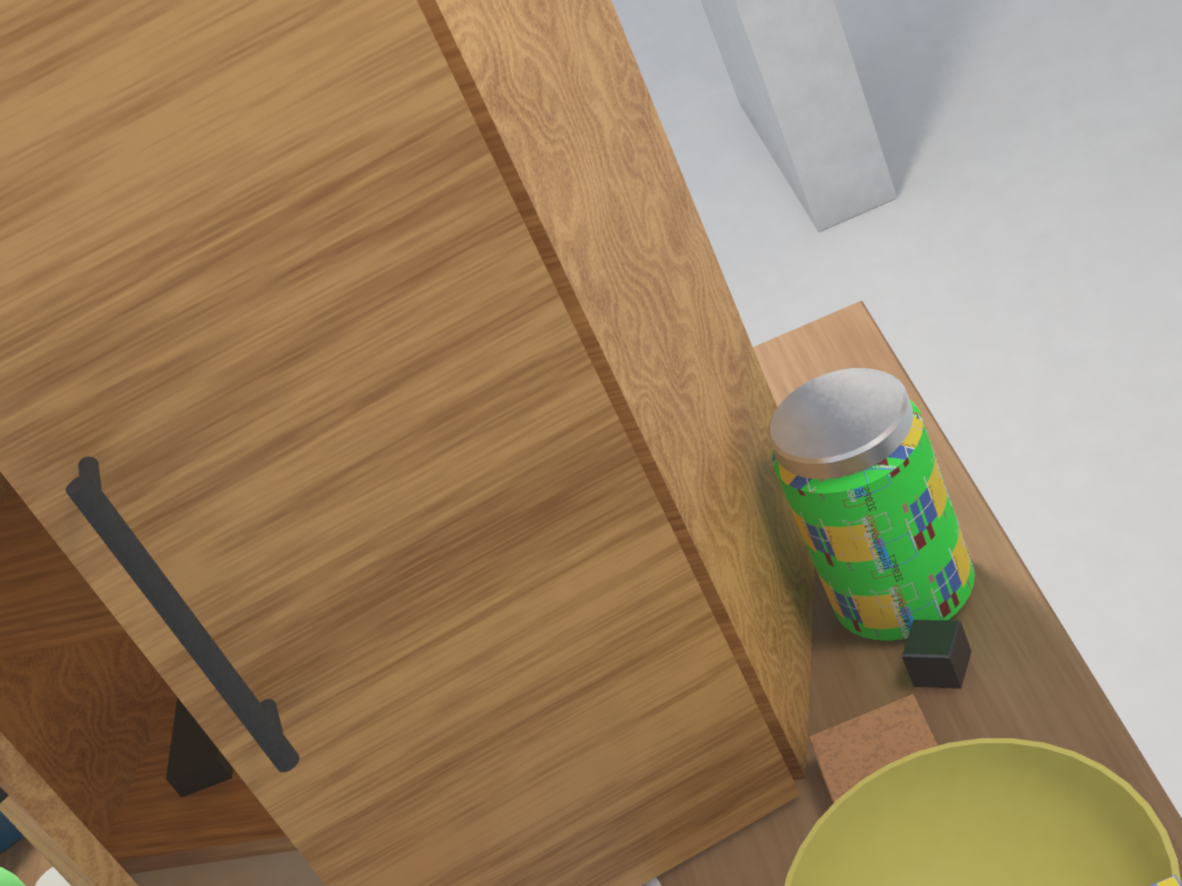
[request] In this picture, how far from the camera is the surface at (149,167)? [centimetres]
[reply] 59.6 cm
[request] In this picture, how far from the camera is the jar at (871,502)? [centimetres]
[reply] 85.6 cm
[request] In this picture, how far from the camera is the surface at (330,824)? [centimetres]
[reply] 77.0 cm
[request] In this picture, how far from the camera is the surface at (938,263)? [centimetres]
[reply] 289.0 cm
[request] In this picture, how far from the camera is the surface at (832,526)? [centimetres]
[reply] 87.1 cm
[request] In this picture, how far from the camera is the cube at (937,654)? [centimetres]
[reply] 86.9 cm
